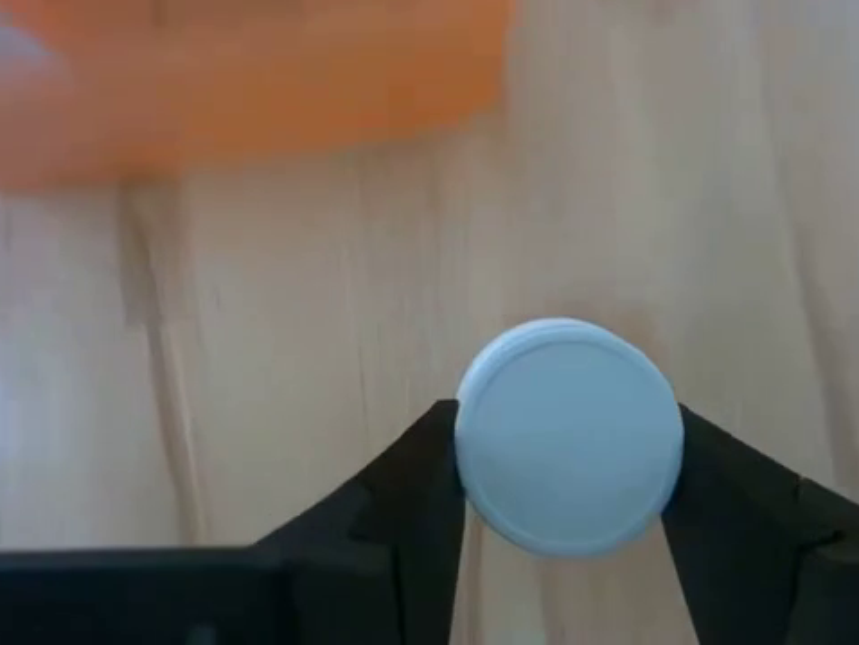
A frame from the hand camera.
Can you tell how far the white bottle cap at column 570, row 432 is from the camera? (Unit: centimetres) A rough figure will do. 9 centimetres
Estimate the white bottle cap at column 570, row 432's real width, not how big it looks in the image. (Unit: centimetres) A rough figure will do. 3 centimetres
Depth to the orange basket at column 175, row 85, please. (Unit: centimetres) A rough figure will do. 18 centimetres
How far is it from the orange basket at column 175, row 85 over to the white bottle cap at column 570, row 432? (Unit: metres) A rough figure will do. 0.17 metres
